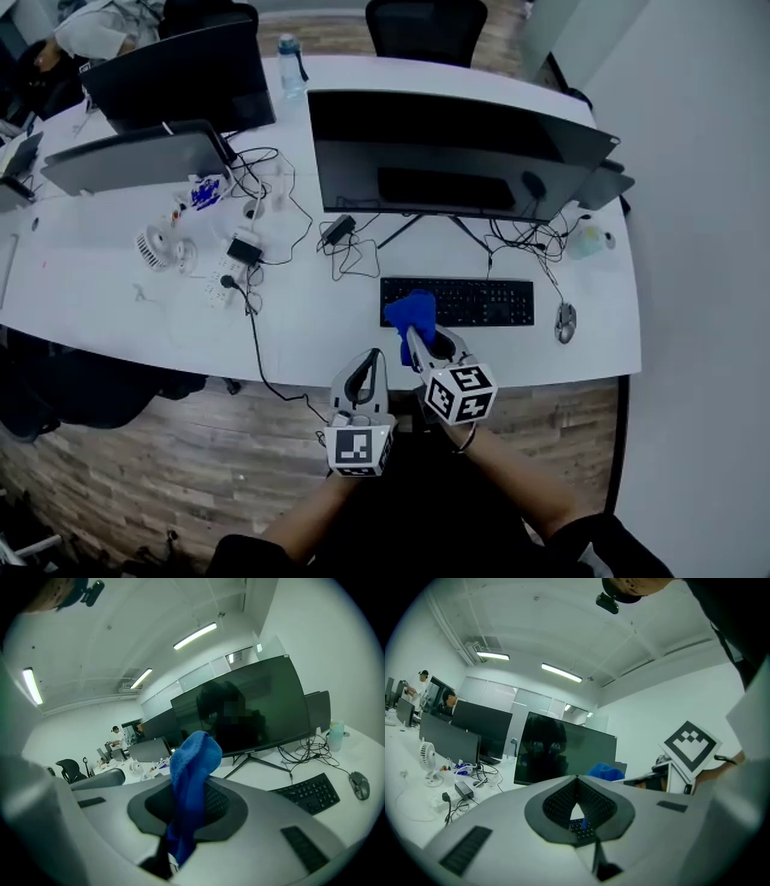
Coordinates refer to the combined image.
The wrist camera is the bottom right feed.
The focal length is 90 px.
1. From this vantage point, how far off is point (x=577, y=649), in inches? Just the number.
79.4
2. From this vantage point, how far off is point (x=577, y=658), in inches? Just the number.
92.6
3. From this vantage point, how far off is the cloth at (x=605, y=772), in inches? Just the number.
6.2
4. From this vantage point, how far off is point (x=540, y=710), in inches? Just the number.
106.2
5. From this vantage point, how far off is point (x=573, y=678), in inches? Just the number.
91.6
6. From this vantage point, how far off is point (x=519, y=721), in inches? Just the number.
96.8
